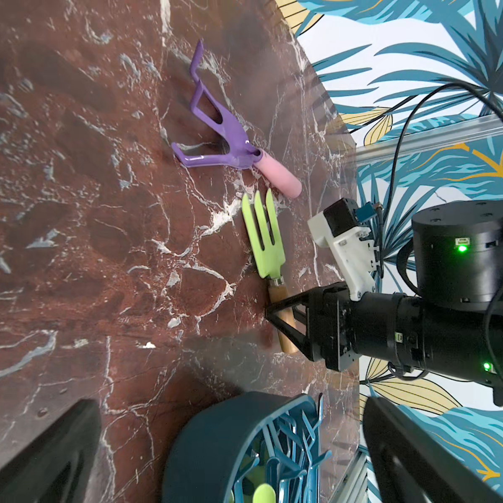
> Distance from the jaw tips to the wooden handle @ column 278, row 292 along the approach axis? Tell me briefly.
Close to 22.3 centimetres.
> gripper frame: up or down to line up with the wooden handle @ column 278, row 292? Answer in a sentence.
Move down.
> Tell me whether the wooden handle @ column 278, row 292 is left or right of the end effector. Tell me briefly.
Right!
